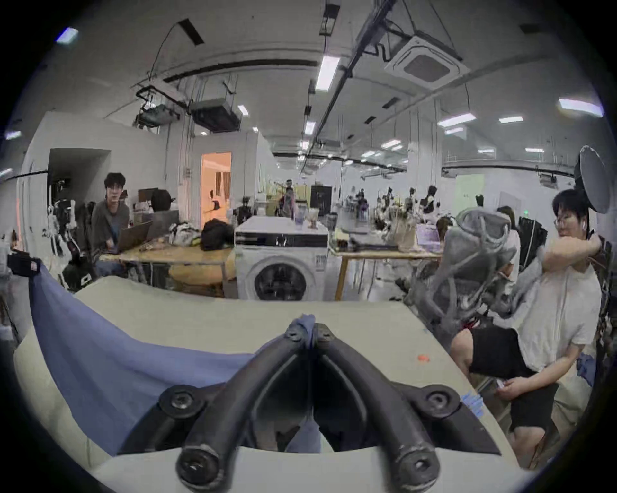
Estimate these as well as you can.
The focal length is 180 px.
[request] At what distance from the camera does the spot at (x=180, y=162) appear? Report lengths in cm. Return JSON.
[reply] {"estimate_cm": 431.5}
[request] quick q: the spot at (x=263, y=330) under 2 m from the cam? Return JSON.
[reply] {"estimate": true}
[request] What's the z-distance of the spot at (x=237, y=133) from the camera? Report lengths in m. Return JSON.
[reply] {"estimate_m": 4.838}
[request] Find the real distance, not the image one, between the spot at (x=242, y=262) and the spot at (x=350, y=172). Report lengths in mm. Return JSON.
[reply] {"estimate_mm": 7443}
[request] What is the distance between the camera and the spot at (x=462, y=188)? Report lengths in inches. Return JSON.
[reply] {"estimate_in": 133.7}
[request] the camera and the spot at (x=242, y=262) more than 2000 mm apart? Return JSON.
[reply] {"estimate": false}
